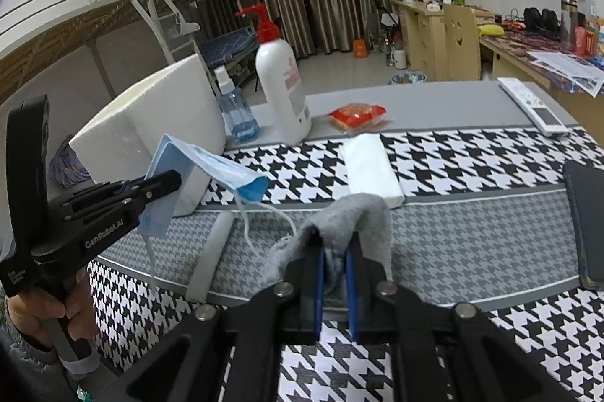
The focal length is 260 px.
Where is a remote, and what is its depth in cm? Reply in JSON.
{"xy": [544, 119], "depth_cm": 27.2}
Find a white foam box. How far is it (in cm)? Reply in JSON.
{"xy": [173, 102], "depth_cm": 26.4}
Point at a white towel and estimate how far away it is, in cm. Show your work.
Position in the image: (367, 162)
Edges: (348, 183), (390, 165)
Span in the image = sqrt((390 - 348)^2 + (183 - 165)^2) = 46 px
Actual span: about 4.8 cm
Distance = focal length * actual span / span in the image = 260 * 4.8 / 46 = 27.1 cm
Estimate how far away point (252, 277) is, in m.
0.21
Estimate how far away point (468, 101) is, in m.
0.37
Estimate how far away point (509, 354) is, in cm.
4.2
